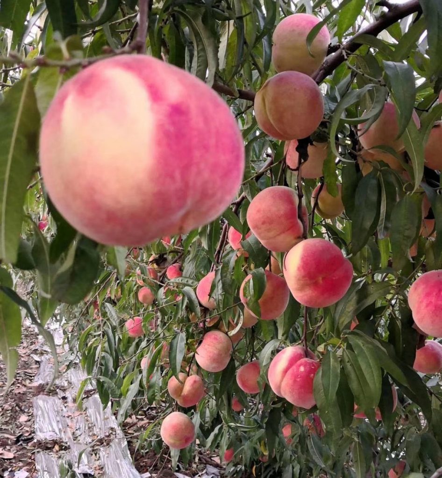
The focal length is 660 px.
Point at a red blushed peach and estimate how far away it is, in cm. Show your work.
Position in the image: (139, 147)
Edge pixels: (39, 140), (243, 163)
Span in pixels = √((243 - 39)² + (163 - 140)²) = 205 px
True span ≈ 8.3 cm
Distance from the camera = focal length · true span / span in pixels = 660 · 8.3 / 205 = 26.7 cm
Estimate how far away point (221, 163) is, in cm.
28.1
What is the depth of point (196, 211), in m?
0.291
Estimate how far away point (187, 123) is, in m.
0.269
